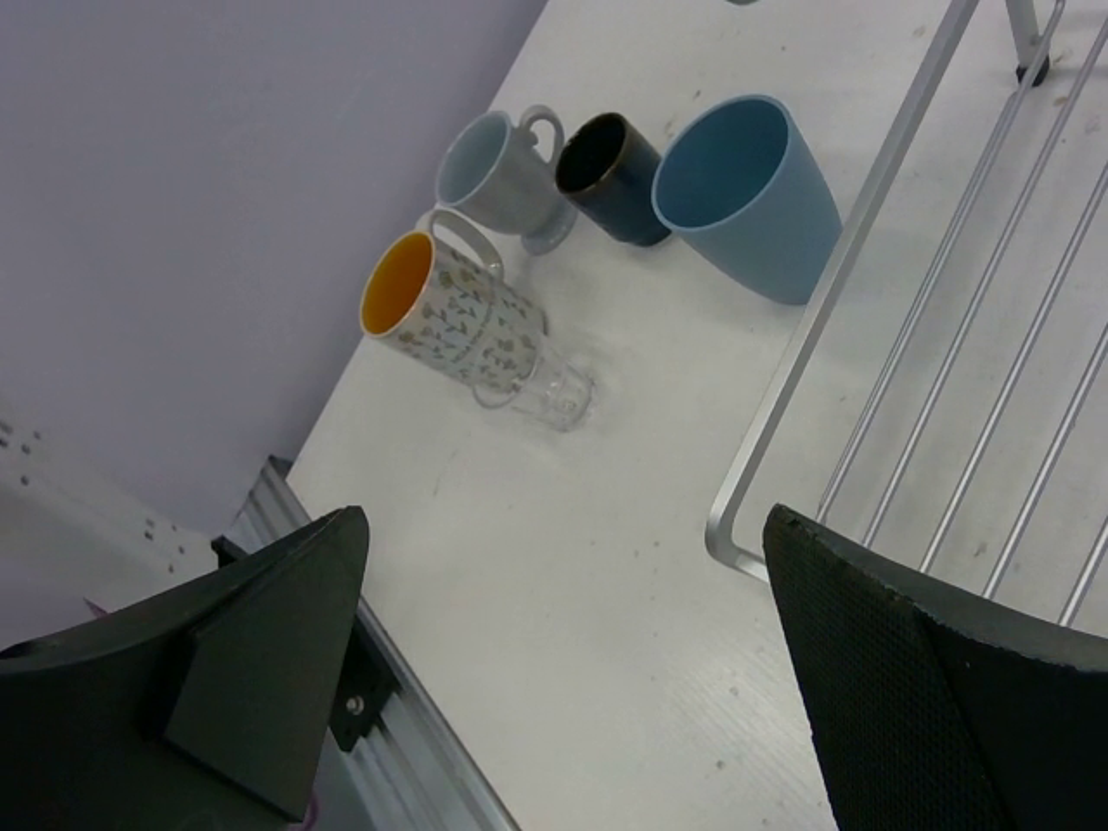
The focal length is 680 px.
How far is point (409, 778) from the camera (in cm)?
47.2
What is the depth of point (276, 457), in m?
0.801
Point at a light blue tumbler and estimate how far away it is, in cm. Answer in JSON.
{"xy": [717, 160], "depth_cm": 37.1}
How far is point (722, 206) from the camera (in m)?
0.387
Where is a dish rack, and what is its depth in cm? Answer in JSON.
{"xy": [897, 468], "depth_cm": 33.0}
